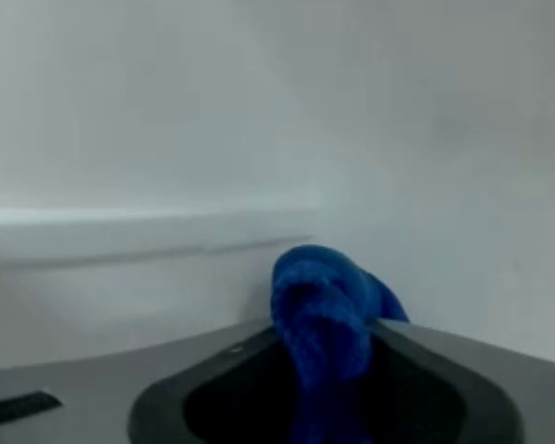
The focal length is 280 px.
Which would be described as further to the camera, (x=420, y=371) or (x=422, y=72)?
(x=422, y=72)

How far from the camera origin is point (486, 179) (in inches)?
3.90

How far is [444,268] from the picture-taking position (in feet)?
0.378

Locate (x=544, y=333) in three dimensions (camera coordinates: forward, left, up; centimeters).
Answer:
(8.9, -11.2, -5.5)

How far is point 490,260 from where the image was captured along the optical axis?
0.103 meters

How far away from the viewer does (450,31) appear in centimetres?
9.5

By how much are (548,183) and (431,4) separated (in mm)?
100

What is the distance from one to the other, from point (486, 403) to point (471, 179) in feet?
0.297

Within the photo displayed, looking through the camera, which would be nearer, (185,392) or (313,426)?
(185,392)

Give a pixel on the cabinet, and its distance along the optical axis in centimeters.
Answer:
[525, 79], 8.0 centimeters

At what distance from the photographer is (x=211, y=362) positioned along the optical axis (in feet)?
0.255

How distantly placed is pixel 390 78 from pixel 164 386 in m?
0.146

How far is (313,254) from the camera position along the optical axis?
110mm

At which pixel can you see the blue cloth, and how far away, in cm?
(324, 360), 9.6 cm

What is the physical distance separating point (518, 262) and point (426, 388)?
0.075 metres

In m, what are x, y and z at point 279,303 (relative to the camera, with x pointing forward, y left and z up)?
(0.104, 0.000, -0.030)

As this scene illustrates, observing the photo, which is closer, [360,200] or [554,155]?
[554,155]

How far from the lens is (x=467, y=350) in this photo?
68mm

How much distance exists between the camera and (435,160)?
11.2 centimetres
